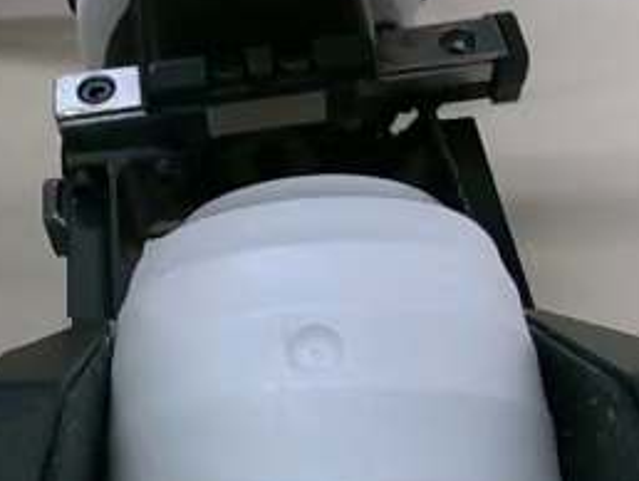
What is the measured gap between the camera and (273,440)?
75mm

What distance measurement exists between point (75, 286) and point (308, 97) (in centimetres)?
4.7

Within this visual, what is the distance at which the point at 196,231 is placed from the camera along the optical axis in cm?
9.3

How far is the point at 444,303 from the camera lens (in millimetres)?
86

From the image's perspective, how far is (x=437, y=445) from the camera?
0.251 ft

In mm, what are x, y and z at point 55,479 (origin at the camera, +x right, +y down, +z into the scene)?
(-19, 17, 68)

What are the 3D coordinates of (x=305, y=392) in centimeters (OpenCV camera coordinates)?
(-0.1, 1.2, 7.7)

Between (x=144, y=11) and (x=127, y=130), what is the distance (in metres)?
0.02

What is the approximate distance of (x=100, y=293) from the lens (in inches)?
5.91

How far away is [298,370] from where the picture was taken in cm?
7.8

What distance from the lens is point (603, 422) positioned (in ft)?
0.26

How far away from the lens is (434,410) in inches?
3.07

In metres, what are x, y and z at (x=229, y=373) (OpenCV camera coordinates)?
(-0.007, 0.011, 0.079)

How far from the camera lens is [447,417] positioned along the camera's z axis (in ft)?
0.26

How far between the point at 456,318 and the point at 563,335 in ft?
0.03

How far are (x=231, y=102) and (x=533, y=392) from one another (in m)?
0.08
